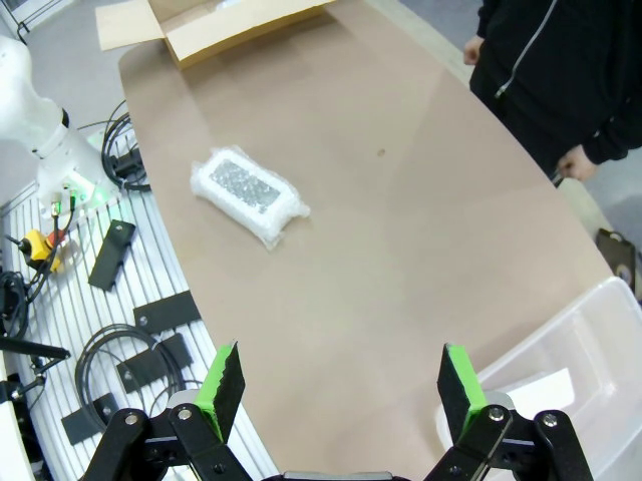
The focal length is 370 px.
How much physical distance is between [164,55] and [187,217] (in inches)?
15.46

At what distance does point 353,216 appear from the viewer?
453 millimetres

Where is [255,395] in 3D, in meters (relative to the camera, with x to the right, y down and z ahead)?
(-0.067, 0.164, 0.394)

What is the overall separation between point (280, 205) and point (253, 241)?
6.2 centimetres

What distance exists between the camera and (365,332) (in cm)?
40.5

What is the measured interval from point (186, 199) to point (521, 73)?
0.609 metres

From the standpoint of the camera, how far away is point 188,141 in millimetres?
522

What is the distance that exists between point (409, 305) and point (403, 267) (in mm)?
47

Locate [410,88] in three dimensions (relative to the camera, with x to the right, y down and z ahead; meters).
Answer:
(0.149, -0.251, 0.511)

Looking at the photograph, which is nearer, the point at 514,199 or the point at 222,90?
the point at 514,199

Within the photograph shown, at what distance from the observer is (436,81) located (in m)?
0.512

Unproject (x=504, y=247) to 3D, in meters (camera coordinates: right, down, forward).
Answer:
(0.239, -0.007, 0.418)

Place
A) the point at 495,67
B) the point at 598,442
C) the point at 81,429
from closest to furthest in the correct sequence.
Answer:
the point at 598,442 < the point at 81,429 < the point at 495,67

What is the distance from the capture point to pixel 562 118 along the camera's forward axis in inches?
20.50

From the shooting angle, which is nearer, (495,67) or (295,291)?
(295,291)

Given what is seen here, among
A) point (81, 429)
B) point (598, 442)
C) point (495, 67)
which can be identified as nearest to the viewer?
point (598, 442)

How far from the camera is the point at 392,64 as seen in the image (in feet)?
1.745

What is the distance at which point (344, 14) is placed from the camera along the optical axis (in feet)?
1.932

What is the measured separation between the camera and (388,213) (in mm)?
449

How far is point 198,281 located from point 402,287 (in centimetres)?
25.3

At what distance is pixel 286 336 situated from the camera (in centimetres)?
41.2

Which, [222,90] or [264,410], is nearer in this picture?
[264,410]

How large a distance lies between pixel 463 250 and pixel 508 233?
0.066m
